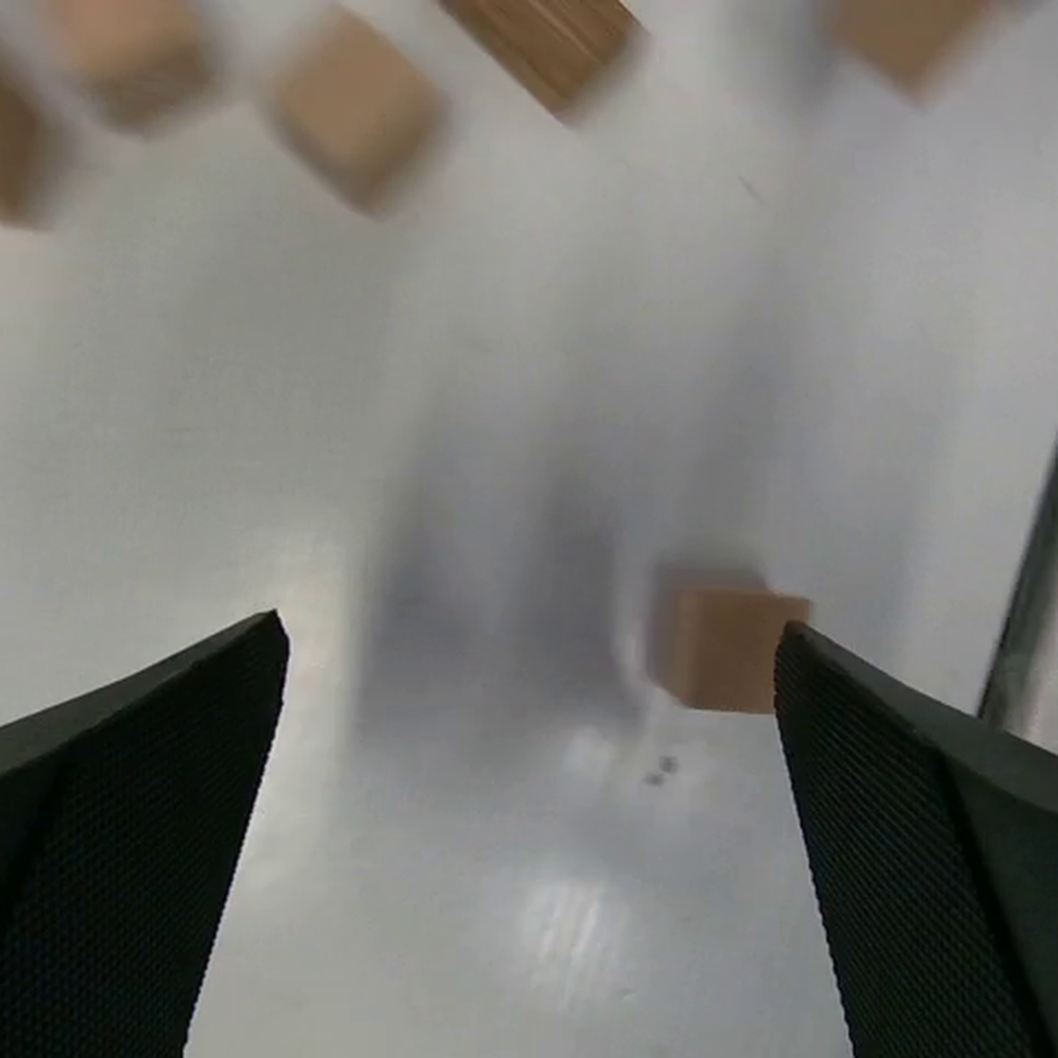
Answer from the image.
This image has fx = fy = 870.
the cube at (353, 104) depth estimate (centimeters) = 21.6
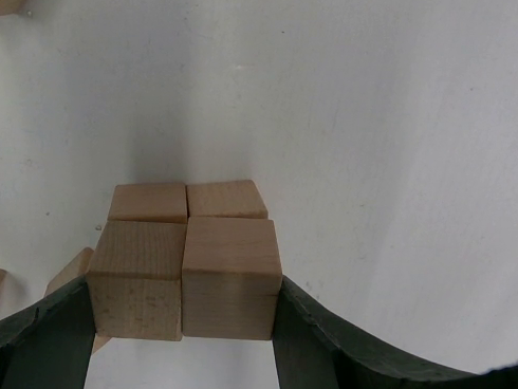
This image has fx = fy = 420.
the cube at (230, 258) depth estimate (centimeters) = 13.2
